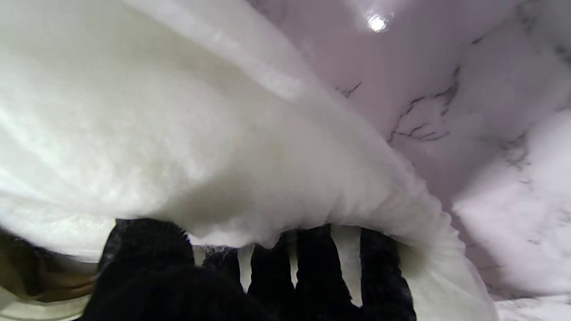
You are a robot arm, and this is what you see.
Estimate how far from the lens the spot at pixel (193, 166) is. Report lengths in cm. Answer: It's roughly 7.7 centimeters from the lens.
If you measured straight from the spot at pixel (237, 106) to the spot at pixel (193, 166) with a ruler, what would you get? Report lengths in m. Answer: ~0.024 meters
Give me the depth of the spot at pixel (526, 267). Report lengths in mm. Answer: The depth is 136 millimeters.
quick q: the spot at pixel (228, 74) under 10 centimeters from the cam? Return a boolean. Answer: True
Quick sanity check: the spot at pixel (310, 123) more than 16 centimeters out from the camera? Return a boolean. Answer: False
